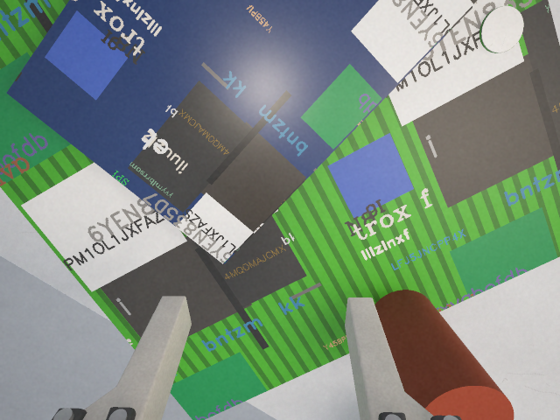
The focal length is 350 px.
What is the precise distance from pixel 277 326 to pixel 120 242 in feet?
0.355

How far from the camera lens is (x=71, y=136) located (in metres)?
0.163

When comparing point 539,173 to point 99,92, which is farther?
point 539,173

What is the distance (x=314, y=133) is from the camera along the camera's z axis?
0.546 feet

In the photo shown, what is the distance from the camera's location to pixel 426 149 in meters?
0.190

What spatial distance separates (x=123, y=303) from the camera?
21.3cm

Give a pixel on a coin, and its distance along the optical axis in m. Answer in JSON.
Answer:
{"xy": [501, 29], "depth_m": 0.171}

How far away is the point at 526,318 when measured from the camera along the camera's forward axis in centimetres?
22.7

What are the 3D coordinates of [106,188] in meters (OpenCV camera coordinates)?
(-0.095, -0.012, 0.191)

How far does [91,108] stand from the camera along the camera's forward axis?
0.160m

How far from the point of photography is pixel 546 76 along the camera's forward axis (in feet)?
0.593

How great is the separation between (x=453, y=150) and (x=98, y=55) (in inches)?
7.17

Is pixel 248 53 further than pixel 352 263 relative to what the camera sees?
No

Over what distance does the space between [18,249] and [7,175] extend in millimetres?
44

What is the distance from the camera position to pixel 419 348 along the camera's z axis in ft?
0.559

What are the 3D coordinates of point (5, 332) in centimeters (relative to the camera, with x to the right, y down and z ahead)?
(-100.4, 45.0, 127.8)

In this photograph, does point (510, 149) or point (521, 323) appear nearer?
point (510, 149)

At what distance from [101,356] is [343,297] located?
1409 millimetres

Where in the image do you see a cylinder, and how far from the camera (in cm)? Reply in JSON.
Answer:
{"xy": [437, 361], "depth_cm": 15.9}

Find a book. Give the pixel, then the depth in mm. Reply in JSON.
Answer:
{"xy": [222, 94], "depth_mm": 160}
